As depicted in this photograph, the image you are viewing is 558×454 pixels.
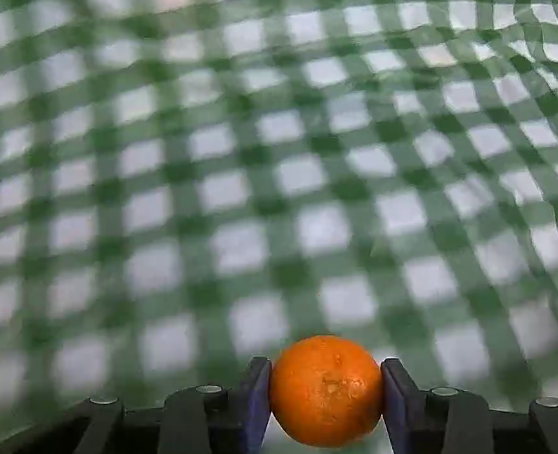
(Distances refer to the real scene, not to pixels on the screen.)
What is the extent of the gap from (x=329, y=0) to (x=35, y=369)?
412mm

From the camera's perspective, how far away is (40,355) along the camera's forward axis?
283 mm

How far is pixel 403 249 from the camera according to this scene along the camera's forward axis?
33.1cm

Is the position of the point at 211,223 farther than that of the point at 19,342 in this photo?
Yes

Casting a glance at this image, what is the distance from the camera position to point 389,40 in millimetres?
451

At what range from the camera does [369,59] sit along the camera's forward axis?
437 mm

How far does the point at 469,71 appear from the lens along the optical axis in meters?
0.438

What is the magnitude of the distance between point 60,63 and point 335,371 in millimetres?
399

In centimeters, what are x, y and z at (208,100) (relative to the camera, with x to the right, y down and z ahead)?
(-6.3, -11.1, 41.1)

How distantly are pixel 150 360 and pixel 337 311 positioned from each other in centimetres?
12.4

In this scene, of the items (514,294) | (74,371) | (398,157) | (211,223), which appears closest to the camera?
(74,371)

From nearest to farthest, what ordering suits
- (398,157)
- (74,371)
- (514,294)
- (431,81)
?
(74,371)
(514,294)
(398,157)
(431,81)

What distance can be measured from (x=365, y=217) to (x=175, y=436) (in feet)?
0.929

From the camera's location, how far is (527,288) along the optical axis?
0.308 meters

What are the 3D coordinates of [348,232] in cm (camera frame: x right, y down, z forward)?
(4.9, 0.4, 34.0)

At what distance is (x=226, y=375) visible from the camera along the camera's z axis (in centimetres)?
28.2

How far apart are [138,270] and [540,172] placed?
1.104 feet

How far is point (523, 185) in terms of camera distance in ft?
1.189

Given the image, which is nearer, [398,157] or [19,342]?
[19,342]

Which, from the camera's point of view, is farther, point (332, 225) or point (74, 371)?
point (332, 225)

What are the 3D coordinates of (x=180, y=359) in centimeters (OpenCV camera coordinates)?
(-6.3, 8.2, 28.9)

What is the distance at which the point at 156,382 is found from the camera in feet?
0.918

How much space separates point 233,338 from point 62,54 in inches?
11.98
